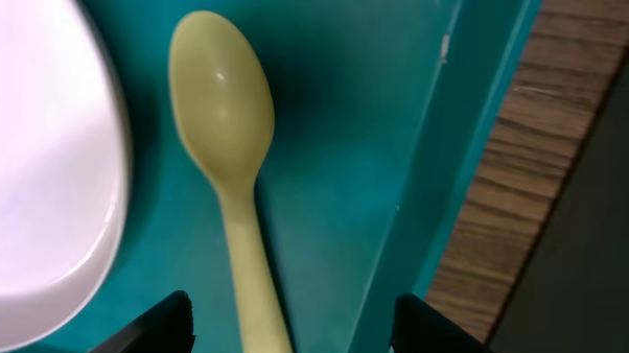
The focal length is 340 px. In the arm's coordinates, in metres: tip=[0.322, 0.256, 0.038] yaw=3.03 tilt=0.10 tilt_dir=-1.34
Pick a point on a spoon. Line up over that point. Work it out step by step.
Spoon: at (226, 124)
Spot straight below the gripper: (295, 241)
Error right in the picture: about -0.021 m
Error up in the picture: about 0.048 m
Picture right, in the arm's axes = (cos(yaw), sin(yaw)) = (cos(3.03), sin(3.03)) = (-0.994, 0.111)
Picture up, in the arm's axes = (-sin(yaw), cos(yaw)) = (-0.111, -0.994)
Move = error right * picture right + error up * picture up = -0.021 * (-0.994, 0.111) + 0.048 * (-0.111, -0.994) = (0.016, -0.050) m
New position = tip + move = (0.322, 0.256) + (0.016, -0.050) = (0.338, 0.206) m
Distance to move = sqrt(0.016^2 + (-0.050)^2) = 0.052 m
Lined up to begin with (within 0.02 m)? 0.052 >= 0.02, so no
